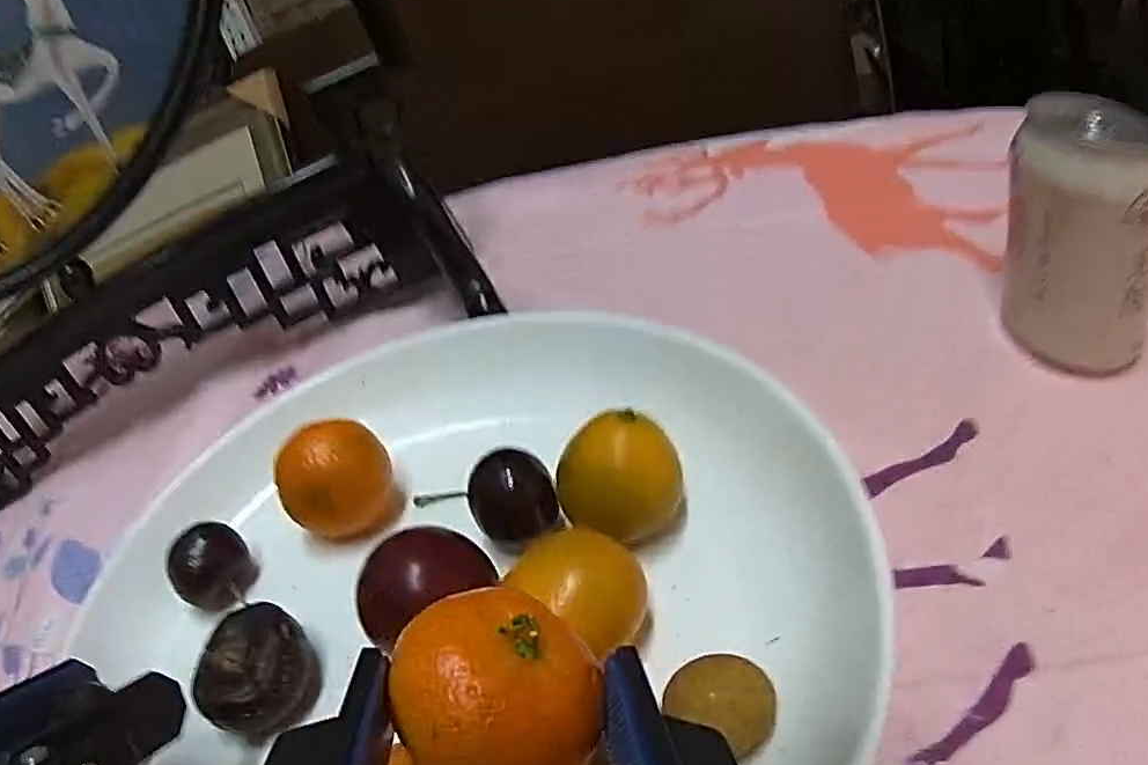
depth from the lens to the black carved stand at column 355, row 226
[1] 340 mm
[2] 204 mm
1
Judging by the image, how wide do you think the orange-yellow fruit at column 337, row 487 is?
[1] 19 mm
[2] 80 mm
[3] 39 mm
3
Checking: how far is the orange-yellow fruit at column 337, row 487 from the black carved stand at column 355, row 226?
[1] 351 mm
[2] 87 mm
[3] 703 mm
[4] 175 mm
4
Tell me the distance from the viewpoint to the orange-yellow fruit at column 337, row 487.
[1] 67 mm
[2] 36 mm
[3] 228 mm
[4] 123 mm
3
